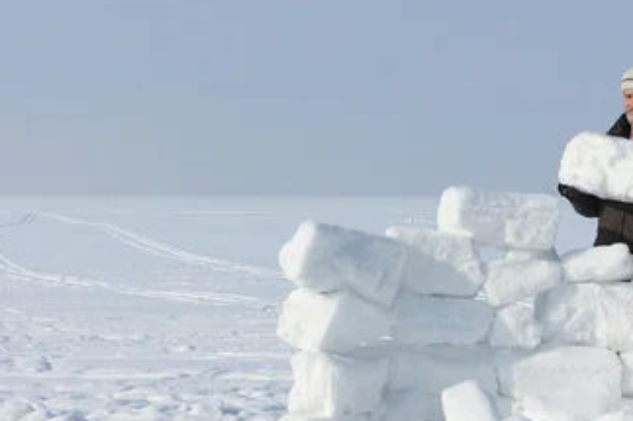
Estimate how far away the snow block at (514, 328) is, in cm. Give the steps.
Edges: (488, 335), (541, 334)
Actual size ≈ 23.7 cm
Apparent size = √((541 − 488)² + (335 − 334)²) = 53 px
Focal length ≈ 1180 px
Distance from the camera = focal length × actual size / apparent size = 1180 × 23.7 / 53 = 527.7 cm
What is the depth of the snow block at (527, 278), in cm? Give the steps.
Edges: (483, 288), (560, 264)
Actual size ≈ 35.8 cm
Apparent size = √((560 − 483)² + (288 − 264)²) = 81 px
Distance from the camera = focal length × actual size / apparent size = 1180 × 35.8 / 81 = 521.5 cm
